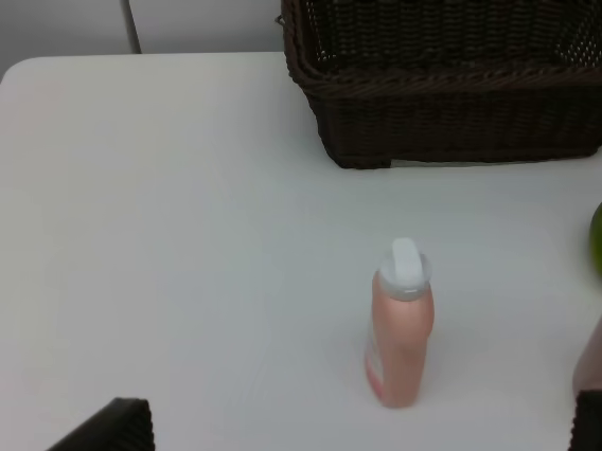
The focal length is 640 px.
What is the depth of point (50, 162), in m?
0.532
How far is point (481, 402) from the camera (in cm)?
40.7
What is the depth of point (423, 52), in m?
0.613
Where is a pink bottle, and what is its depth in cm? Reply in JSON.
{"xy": [401, 327], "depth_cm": 34.1}
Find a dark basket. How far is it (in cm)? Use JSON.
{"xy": [410, 79], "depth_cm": 45.0}
